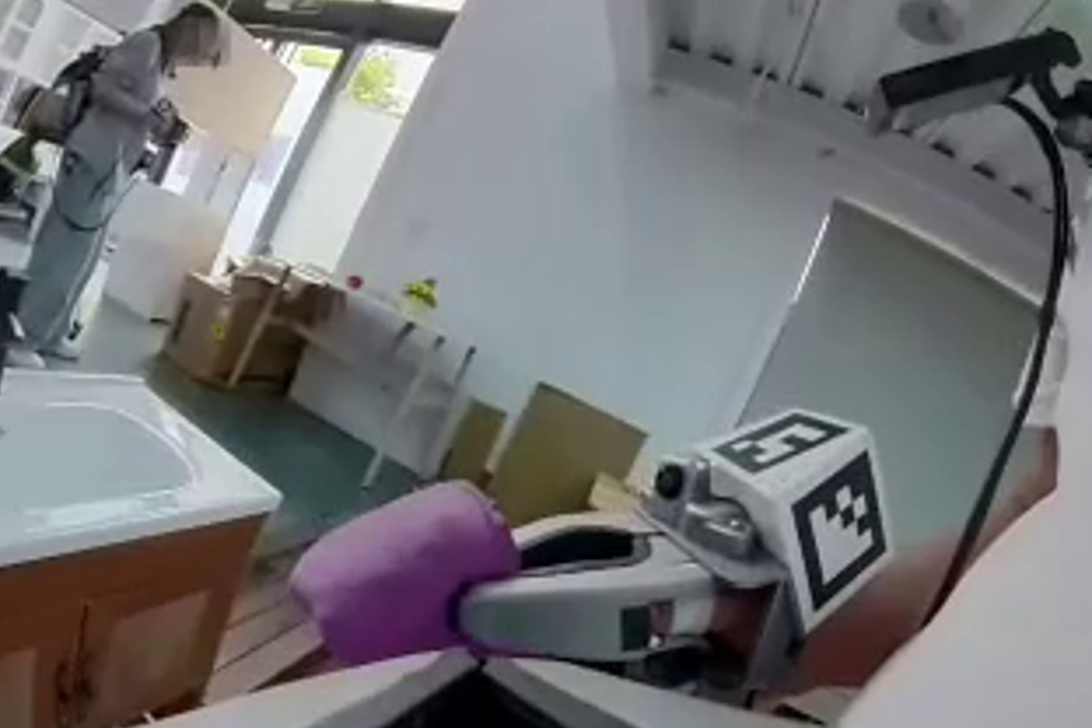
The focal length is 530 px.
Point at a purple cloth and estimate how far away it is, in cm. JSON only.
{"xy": [383, 579], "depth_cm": 20.2}
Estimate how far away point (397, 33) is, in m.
3.515
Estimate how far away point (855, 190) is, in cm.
239.4
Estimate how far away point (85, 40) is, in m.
3.370
